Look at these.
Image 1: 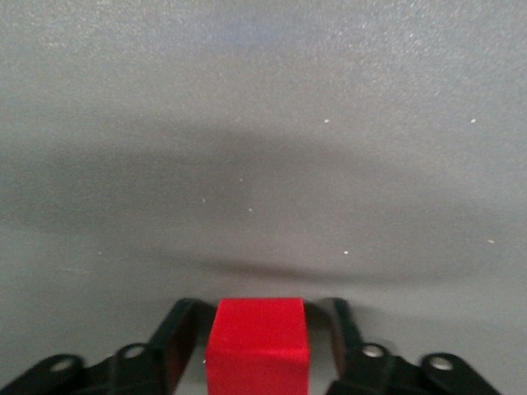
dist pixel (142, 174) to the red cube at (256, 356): 0.077 meters
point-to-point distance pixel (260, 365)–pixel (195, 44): 0.111 meters
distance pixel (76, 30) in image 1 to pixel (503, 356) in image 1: 0.215 meters
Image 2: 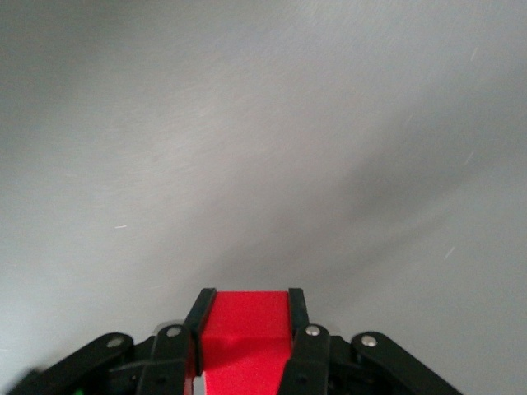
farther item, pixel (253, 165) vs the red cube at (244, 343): Pixel (253, 165)
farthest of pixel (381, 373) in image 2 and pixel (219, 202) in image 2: Pixel (219, 202) in image 2
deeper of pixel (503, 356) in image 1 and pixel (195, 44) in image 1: Pixel (503, 356) in image 1
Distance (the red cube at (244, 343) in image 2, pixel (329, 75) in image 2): 0.183 meters
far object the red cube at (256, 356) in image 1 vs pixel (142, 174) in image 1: Pixel (142, 174) in image 1
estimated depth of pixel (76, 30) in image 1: 0.129 meters
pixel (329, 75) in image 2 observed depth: 0.223 meters
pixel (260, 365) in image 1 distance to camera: 0.114 meters
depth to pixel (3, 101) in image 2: 0.263 meters
